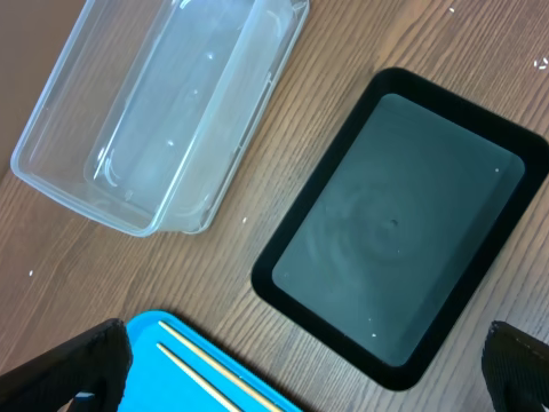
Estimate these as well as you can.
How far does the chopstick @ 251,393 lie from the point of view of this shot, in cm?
38.7 cm

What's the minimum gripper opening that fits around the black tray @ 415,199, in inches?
7.9 in

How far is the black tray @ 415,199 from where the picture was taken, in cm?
38.6 cm

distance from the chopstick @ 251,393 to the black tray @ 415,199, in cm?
26.6 cm

